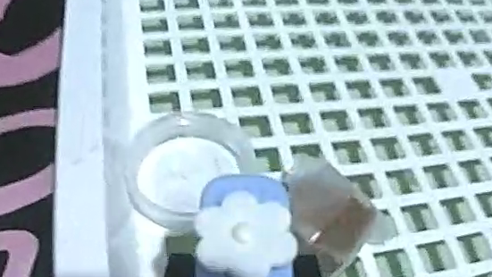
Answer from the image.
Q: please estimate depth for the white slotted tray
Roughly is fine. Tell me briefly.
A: The range from the camera to the white slotted tray is 24 cm.
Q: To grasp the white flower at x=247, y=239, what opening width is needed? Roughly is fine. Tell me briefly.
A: A grasp on the white flower at x=247, y=239 requires a jaw opening of about 2 cm.
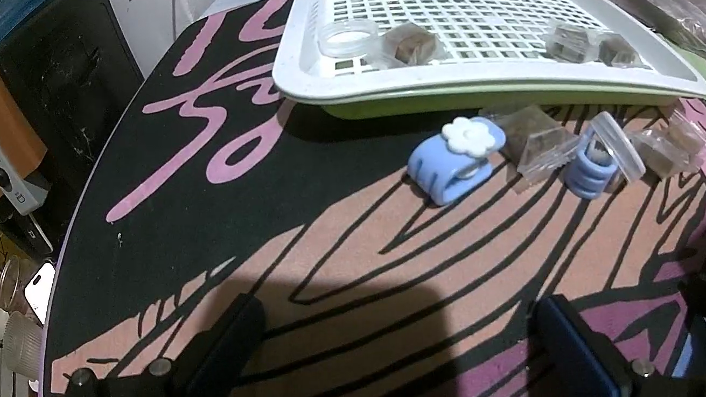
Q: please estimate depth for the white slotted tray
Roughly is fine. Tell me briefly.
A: The range from the camera to the white slotted tray is 25 cm.
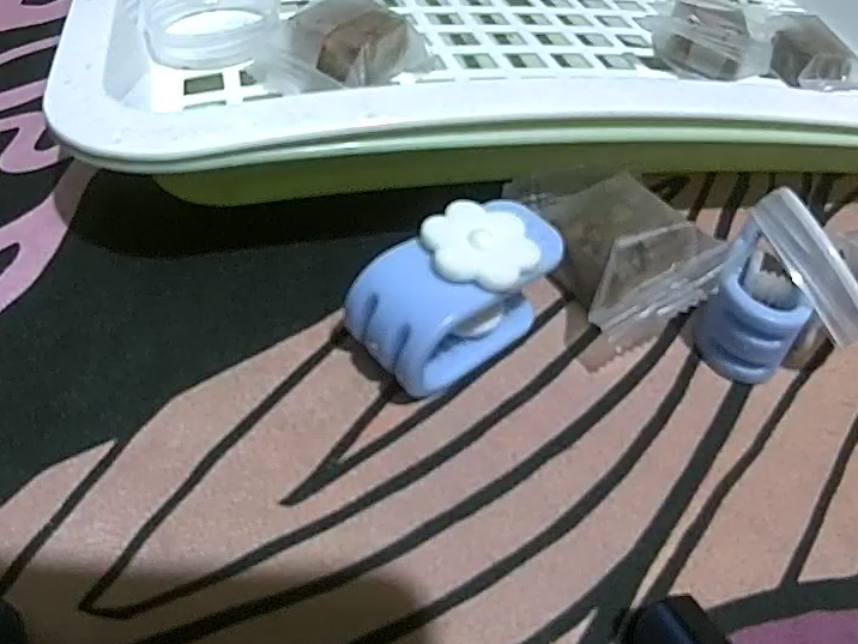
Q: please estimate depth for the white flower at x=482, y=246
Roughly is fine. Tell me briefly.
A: The range from the camera to the white flower at x=482, y=246 is 13 cm.
